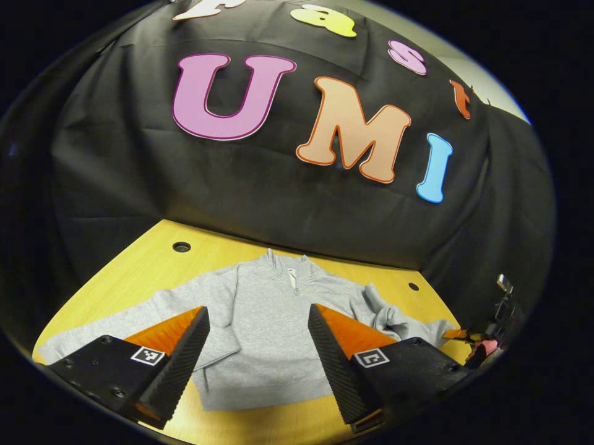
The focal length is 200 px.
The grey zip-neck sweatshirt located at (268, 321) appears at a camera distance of 0.342 m.
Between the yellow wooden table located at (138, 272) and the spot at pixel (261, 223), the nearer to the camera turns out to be the yellow wooden table located at (138, 272).
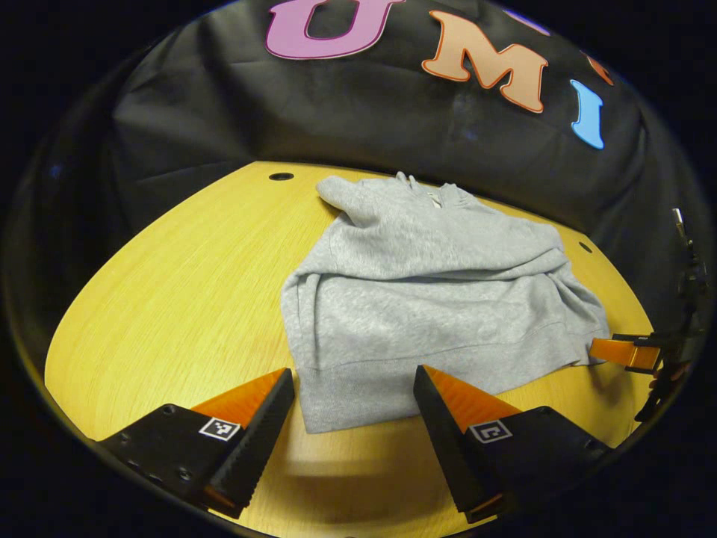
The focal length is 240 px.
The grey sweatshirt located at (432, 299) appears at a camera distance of 0.218 m.
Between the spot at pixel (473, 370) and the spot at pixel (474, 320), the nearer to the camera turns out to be the spot at pixel (473, 370).
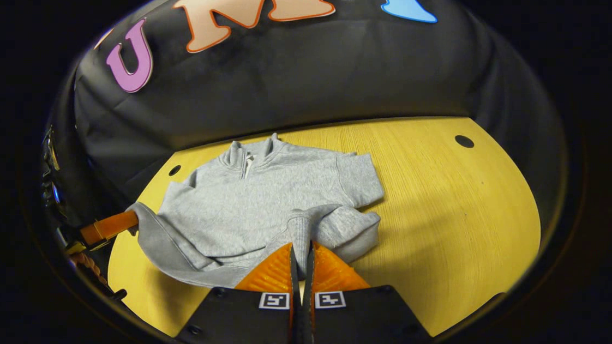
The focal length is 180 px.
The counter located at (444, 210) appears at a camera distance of 0.195 m.
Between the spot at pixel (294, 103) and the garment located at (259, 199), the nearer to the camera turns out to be the garment located at (259, 199).
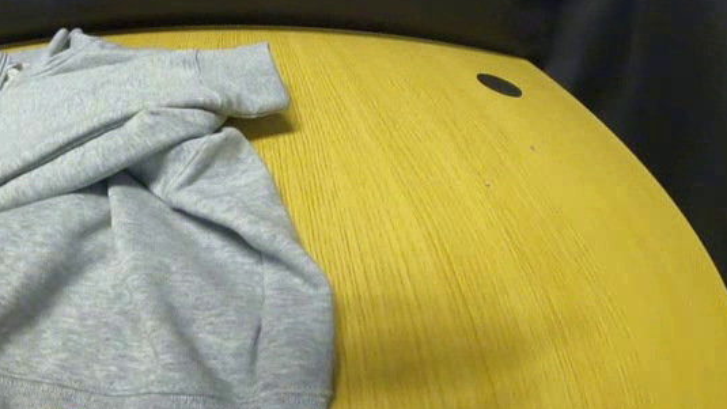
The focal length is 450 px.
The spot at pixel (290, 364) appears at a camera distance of 0.156 m.
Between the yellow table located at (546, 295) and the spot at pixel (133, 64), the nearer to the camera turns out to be the yellow table located at (546, 295).
